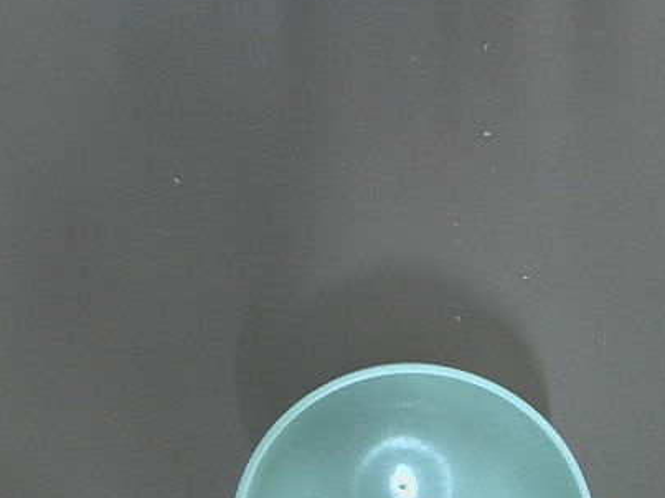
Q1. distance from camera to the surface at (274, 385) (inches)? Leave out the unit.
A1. 13.4

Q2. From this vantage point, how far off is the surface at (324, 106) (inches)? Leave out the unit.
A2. 12.9

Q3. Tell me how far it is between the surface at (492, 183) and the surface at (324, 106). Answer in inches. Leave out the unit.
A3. 3.1

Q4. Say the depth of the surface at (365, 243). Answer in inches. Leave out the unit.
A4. 13.1

